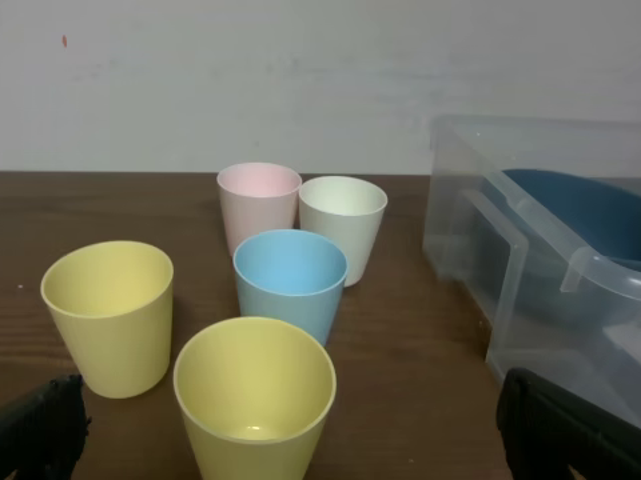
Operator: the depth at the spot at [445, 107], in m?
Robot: Approximately 0.585 m.
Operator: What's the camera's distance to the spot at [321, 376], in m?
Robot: The spot at [321, 376] sits about 0.219 m away.
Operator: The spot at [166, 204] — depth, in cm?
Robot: Maybe 50.5 cm.
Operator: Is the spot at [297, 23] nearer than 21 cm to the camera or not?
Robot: no
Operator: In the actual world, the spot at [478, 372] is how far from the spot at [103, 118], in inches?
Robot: roughly 20.0 in
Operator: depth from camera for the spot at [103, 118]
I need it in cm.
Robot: The spot at [103, 118] sits about 52.8 cm away.
